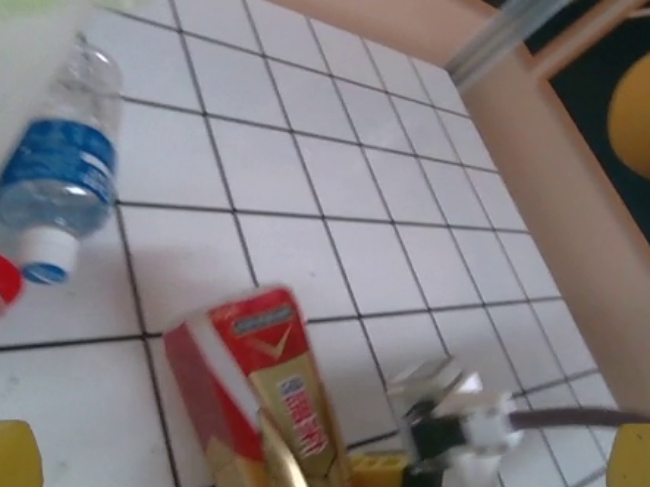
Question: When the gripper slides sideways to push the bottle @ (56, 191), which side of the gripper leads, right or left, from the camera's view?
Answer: left

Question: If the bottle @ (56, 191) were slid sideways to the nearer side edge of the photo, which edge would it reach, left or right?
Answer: left

